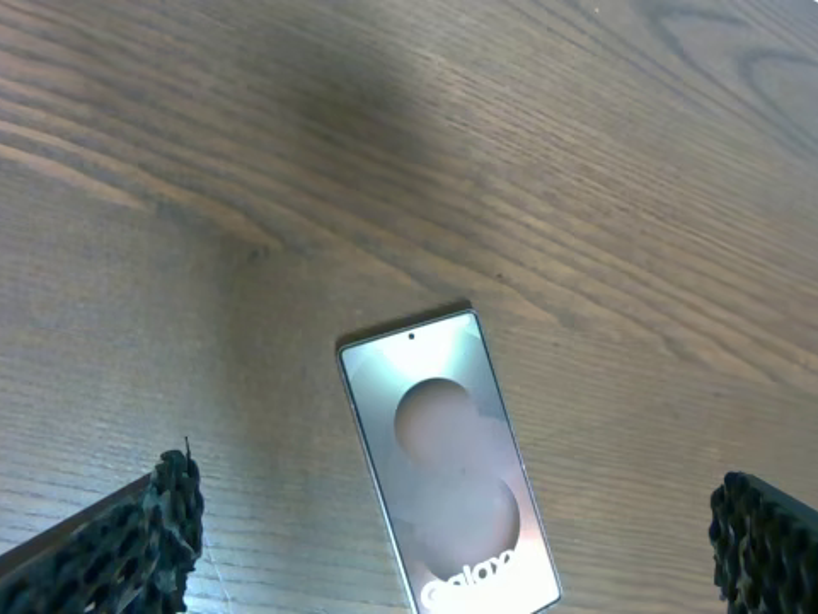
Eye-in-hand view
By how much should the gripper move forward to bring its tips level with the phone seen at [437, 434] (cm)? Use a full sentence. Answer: For the fingertips to be even with the phone seen at [437, 434], the arm must advance 15.6cm.
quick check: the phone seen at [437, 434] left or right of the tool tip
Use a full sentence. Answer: In this image, the phone seen at [437, 434] sits on the gripper's left.
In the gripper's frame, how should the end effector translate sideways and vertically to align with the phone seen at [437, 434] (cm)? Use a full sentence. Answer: To center the phone seen at [437, 434] on the tool axis, the gripper moves 1.6cm left and 11.1cm down.
